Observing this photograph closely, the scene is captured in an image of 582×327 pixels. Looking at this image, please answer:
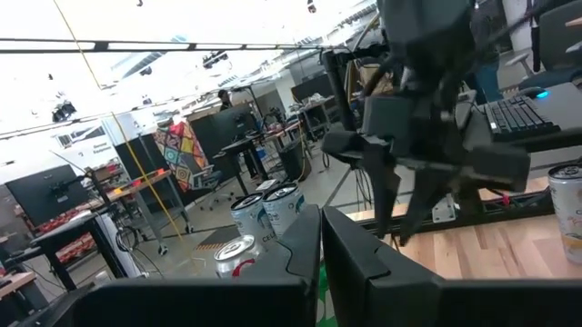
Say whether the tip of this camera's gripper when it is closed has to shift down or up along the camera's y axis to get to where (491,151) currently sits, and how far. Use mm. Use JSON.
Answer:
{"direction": "up", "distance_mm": 31}

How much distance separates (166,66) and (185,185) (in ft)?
6.67

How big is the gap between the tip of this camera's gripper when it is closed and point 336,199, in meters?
3.36

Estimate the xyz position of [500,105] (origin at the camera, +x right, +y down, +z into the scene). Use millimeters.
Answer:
(803, -234, 1131)

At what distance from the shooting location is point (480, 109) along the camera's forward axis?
1.24 metres

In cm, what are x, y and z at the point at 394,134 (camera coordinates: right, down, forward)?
(8.6, -2.7, 25.0)

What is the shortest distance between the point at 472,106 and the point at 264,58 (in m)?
4.51

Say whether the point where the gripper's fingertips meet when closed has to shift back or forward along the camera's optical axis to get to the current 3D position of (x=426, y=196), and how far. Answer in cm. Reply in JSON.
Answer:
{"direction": "forward", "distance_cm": 15.4}

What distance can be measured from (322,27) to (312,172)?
258.9cm

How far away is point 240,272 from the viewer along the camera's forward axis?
1.120 ft

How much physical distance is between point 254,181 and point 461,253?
162.06 inches

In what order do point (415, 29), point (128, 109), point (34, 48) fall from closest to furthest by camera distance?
point (415, 29)
point (34, 48)
point (128, 109)

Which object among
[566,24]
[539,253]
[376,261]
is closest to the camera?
[376,261]

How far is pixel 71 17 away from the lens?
302.4 cm

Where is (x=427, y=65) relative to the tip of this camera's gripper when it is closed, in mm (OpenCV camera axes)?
(104, -104, 139)

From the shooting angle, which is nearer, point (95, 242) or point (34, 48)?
point (34, 48)

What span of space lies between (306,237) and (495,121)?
1153 millimetres

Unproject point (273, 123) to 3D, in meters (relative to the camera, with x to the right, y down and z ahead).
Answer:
(-0.352, -0.729, 5.100)

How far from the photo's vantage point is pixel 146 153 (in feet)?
15.83

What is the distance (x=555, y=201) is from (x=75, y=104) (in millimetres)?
5746

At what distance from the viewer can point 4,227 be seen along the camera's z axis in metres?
3.05

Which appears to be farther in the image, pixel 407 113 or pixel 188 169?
pixel 188 169

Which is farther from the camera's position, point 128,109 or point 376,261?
point 128,109

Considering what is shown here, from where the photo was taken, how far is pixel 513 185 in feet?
0.78

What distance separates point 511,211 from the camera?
63.4cm

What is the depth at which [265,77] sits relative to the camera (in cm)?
528.1

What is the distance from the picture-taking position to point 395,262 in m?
0.06
